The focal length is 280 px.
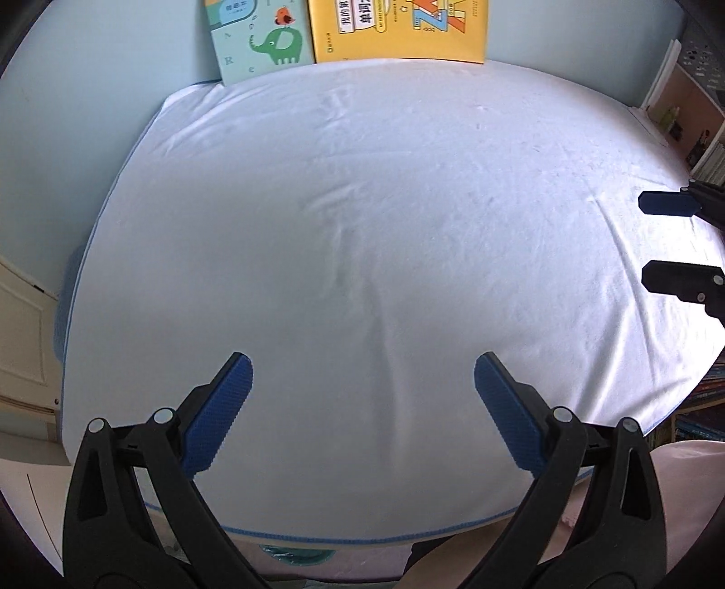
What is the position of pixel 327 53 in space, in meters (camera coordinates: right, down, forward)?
(-0.064, -0.403, 0.364)

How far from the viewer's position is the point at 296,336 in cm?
20.0

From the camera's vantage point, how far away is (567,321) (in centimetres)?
19.4

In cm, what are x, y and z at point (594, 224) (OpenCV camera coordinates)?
(26.2, -6.7, 23.3)

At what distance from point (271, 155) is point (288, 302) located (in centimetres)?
18.1

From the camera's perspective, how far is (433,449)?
164 mm

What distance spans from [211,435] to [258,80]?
1.740 feet

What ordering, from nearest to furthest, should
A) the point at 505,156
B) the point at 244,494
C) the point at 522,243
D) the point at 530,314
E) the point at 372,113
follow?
the point at 244,494 → the point at 530,314 → the point at 522,243 → the point at 505,156 → the point at 372,113

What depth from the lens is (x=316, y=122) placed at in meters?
0.303

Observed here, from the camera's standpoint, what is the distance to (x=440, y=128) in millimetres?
291

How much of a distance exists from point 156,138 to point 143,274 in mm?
294

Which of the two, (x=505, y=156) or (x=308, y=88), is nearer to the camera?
(x=505, y=156)

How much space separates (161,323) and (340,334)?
0.553 feet

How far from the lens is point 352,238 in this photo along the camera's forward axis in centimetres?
23.1

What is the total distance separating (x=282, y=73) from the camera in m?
0.378

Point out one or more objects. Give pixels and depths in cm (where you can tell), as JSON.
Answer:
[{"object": "white bed", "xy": [362, 236], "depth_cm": 23.2}, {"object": "teal trash bin", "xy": [295, 556]}]

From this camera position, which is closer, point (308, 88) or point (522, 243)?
point (522, 243)

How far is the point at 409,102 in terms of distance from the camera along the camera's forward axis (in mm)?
318
